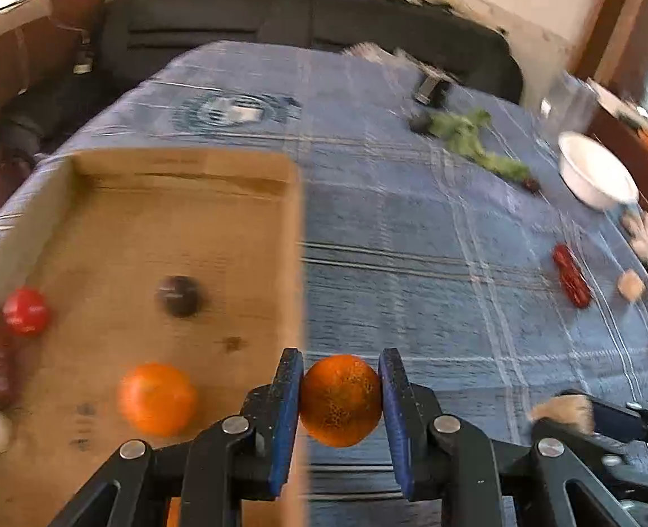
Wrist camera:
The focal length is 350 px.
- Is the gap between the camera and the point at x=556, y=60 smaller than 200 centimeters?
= Yes
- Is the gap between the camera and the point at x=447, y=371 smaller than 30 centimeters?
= Yes
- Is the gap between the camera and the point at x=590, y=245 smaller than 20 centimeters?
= No
